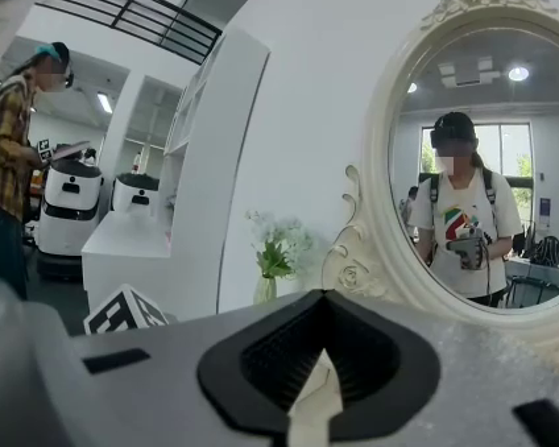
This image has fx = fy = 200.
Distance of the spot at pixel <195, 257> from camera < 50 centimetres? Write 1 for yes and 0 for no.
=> 0
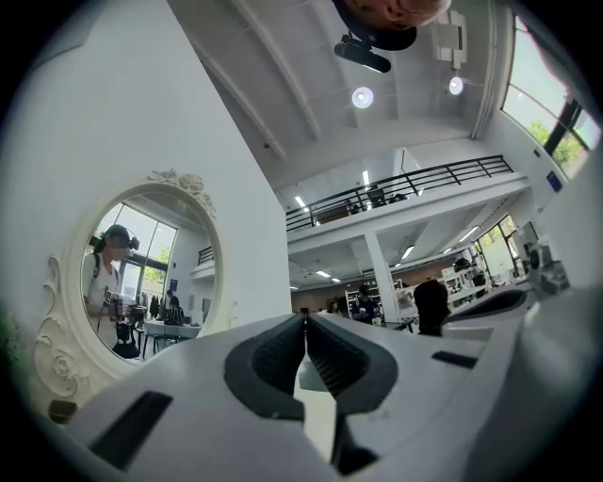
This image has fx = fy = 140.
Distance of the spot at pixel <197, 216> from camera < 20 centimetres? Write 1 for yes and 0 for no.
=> 0
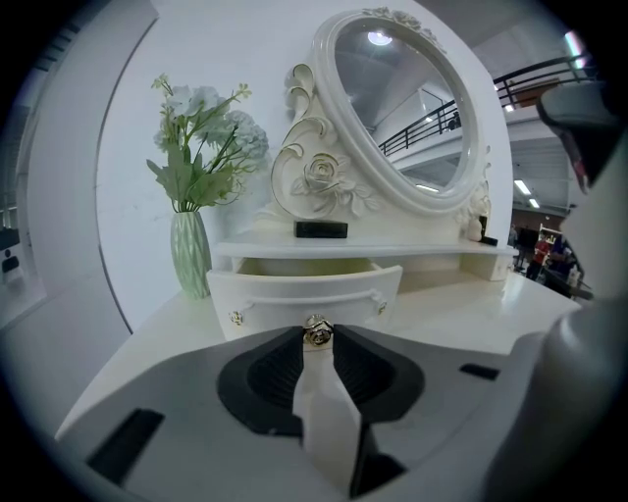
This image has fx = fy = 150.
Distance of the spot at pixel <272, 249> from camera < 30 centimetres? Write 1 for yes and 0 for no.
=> 1
